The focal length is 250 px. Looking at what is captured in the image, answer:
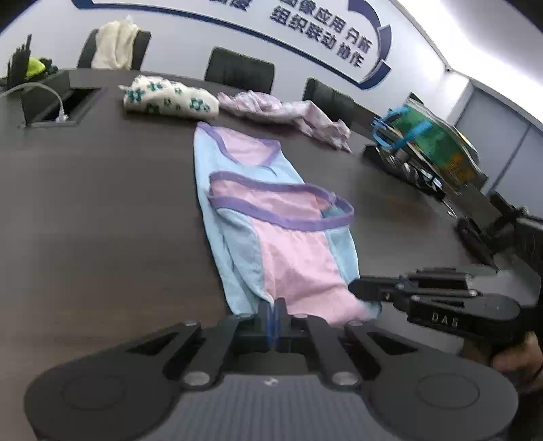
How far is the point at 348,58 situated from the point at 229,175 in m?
3.274

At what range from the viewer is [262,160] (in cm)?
36.1

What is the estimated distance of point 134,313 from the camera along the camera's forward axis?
5.21 inches

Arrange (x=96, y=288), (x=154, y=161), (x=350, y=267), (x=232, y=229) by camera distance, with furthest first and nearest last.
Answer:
(x=154, y=161) > (x=350, y=267) > (x=232, y=229) > (x=96, y=288)

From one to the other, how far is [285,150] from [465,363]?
481 mm

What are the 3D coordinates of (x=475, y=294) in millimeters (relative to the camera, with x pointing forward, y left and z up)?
(136, -148, -36)

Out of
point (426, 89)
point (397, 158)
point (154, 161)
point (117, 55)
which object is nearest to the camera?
point (154, 161)

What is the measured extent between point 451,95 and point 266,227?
487.9 centimetres

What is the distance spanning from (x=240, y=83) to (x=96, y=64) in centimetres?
100.0

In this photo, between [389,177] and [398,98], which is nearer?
[389,177]

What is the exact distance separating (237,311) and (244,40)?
2753mm

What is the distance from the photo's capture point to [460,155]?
0.615 m

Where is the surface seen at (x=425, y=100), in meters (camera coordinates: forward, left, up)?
(3.212, -2.634, 2.492)

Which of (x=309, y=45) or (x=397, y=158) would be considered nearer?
(x=397, y=158)

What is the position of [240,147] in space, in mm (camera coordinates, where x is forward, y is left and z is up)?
(377, 49, 155)

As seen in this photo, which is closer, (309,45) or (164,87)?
(164,87)

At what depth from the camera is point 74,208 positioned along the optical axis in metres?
0.165

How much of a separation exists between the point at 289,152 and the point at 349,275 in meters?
0.330

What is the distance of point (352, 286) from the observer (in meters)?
0.207

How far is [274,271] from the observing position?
0.181 m

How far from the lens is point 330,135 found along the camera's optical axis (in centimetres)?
67.9

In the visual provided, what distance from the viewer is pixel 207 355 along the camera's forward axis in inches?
2.84

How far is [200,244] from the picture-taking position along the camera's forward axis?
198mm
